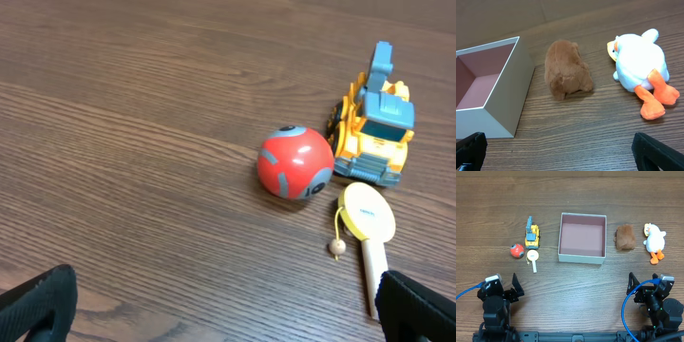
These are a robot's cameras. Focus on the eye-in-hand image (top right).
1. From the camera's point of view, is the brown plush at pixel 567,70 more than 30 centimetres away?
No.
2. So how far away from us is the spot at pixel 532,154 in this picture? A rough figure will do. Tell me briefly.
24 centimetres or so.
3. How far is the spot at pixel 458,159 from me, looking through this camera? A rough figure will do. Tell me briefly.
Close to 7 centimetres.
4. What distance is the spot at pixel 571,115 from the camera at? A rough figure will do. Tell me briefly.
Somewhere near 27 centimetres.
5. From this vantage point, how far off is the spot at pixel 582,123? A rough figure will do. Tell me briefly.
Approximately 26 centimetres.
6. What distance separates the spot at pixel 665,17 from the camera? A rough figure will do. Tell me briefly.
It's 42 centimetres away.
